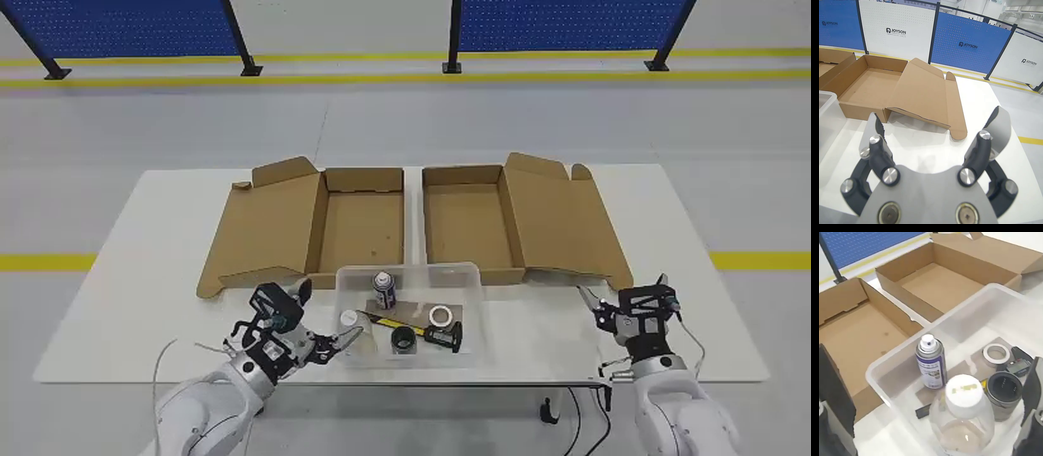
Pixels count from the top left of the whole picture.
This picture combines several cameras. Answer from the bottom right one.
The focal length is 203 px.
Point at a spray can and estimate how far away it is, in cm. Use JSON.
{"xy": [931, 362], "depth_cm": 30.1}
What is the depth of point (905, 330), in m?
0.461
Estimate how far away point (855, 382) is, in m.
0.391
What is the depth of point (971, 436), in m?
0.198
